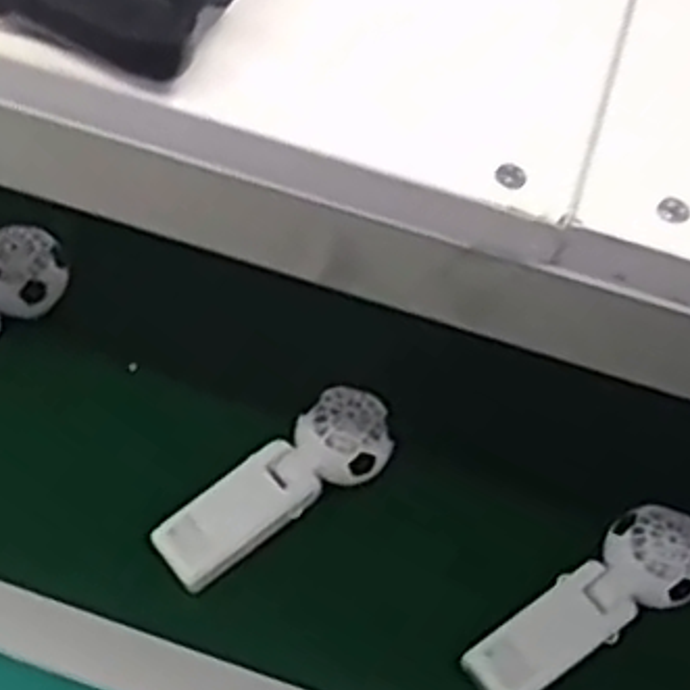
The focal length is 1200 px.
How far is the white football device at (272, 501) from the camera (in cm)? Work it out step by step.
Edge pixels: (173, 574), (384, 403)
True span ~ 17.7 cm
Span in pixels = sqrt((384 - 173)**2 + (574 - 403)**2) = 272 px
Depth = focal length * true span / span in pixels = 1200 * 17.7 / 272 = 78.1 cm
